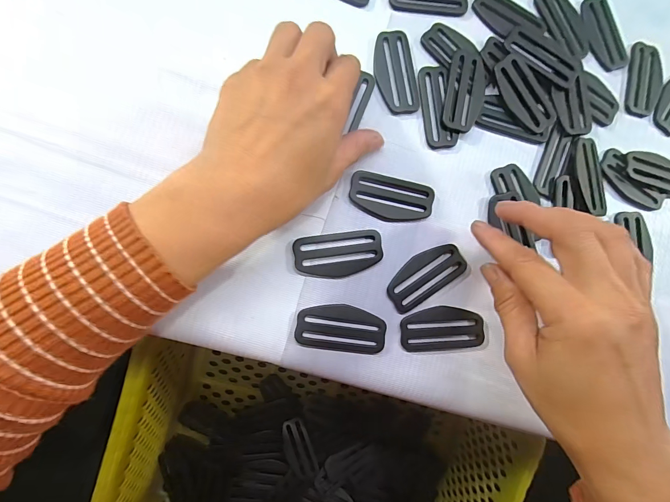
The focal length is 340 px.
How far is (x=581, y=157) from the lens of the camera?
251mm

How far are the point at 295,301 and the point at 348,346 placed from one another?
4.6 centimetres

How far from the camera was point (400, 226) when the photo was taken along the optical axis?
0.24 m

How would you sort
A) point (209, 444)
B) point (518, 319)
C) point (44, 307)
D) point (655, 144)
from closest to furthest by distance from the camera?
point (44, 307), point (518, 319), point (655, 144), point (209, 444)

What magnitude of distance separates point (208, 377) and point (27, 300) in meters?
0.24

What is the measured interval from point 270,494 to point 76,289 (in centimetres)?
31.5

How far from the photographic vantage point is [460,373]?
23.5 cm

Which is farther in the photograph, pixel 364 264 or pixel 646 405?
pixel 364 264

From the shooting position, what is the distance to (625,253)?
173 millimetres

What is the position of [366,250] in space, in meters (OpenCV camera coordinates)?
(0.021, 0.000, 0.231)

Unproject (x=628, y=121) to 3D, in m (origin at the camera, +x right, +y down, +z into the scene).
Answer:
(0.230, -0.101, 0.265)

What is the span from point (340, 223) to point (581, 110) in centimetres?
20.1

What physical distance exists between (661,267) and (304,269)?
0.909ft

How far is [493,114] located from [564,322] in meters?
0.16

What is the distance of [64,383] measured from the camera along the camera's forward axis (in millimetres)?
155

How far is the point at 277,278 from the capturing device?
0.728ft

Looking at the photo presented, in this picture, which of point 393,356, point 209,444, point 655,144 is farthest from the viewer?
point 209,444

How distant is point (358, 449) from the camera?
37.0cm

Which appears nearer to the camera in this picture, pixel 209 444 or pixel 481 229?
pixel 481 229

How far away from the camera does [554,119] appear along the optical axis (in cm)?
25.1

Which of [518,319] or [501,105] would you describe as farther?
[501,105]

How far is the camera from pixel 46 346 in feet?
0.47

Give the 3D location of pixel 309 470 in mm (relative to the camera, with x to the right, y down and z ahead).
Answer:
(-27, 228, 351)
